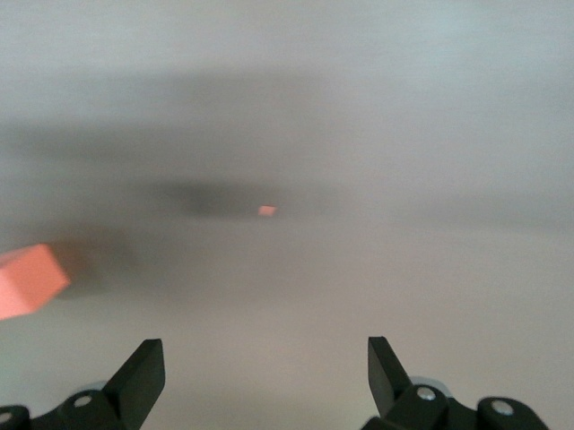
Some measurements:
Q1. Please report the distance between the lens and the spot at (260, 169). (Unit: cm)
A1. 35.9 cm

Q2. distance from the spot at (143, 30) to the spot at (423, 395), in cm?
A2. 35.6 cm

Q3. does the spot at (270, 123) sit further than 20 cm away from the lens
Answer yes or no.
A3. Yes

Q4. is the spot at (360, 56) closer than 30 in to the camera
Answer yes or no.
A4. Yes

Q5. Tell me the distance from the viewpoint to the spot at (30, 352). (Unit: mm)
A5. 509 mm

